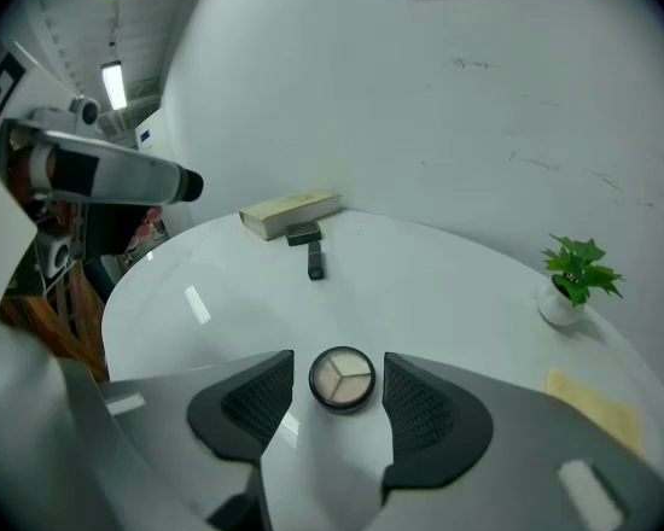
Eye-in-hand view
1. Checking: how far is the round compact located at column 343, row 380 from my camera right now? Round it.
About 0.12 m from the camera.
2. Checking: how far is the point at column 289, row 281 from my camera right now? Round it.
About 0.25 m from the camera.
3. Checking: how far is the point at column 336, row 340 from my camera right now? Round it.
About 0.17 m from the camera.
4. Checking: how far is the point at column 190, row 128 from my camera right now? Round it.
About 1.05 m from the camera.
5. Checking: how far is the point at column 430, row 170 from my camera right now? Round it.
About 0.30 m from the camera.
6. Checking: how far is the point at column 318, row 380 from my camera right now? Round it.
About 0.12 m from the camera.
